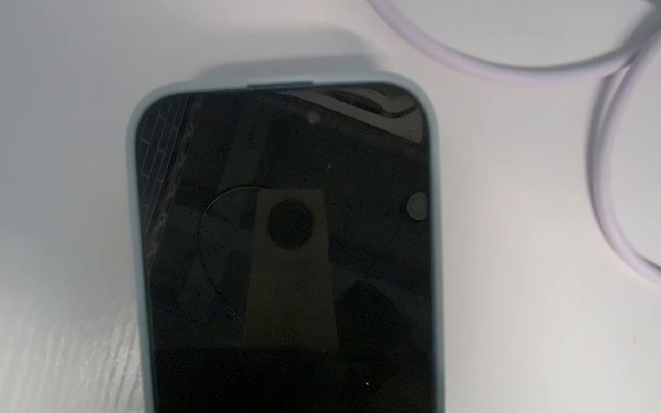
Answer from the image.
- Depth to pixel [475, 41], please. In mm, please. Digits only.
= 112
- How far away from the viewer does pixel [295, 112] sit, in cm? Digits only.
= 8.1
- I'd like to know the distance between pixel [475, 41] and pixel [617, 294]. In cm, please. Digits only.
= 8.7
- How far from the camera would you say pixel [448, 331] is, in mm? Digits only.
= 113
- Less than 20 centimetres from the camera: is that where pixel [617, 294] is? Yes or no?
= Yes
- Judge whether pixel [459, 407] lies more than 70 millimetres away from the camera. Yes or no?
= Yes
